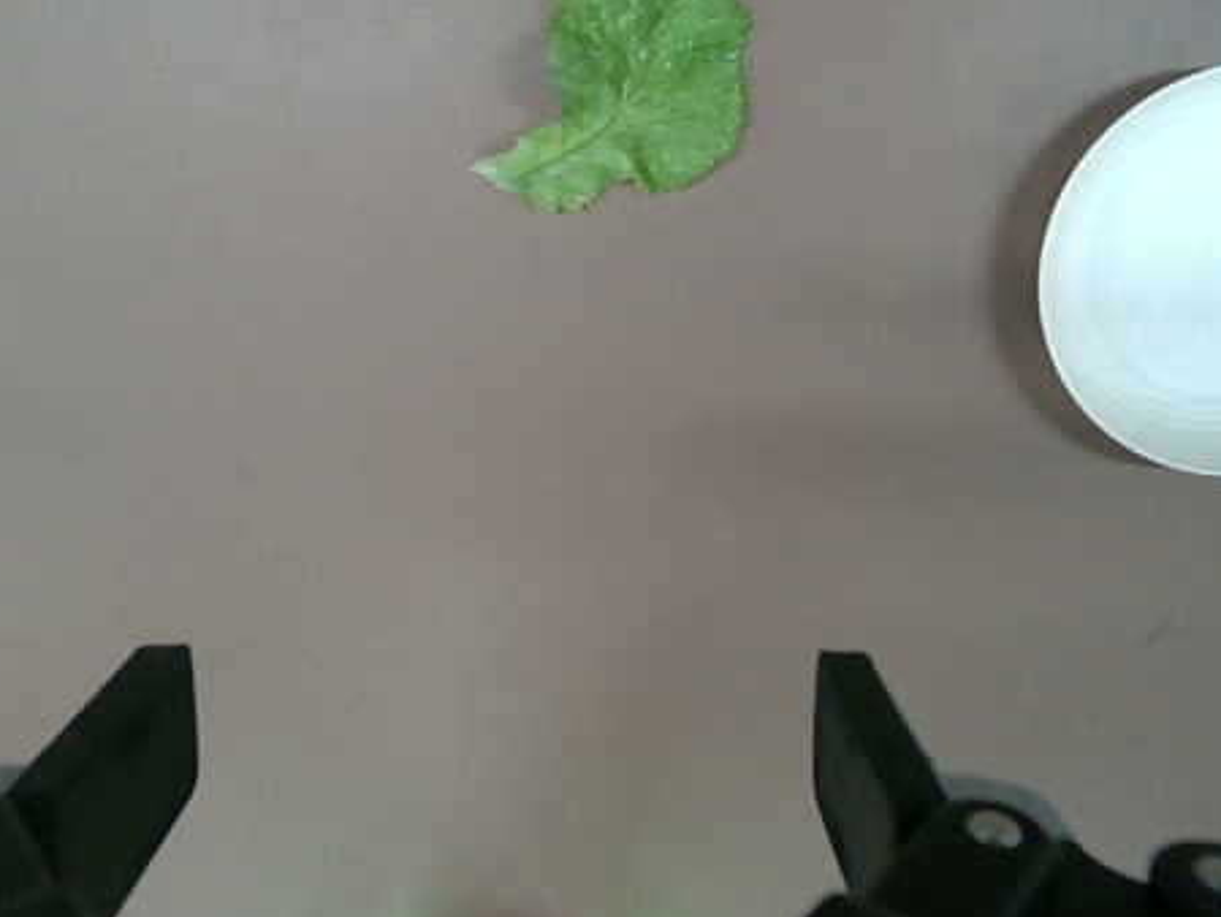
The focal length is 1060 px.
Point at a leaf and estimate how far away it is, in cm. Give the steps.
Location: (649, 36)
Edges: (548, 59), (735, 147)
Apparent span = sqrt((735 - 548)^2 + (147 - 59)^2) = 207 px
Actual span: about 11.4 cm
Distance from the camera = focal length * actual span / apparent span = 1060 * 11.4 / 207 = 58.4 cm
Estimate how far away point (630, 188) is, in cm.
59.8
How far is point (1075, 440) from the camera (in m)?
0.608
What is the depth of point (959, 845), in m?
0.104
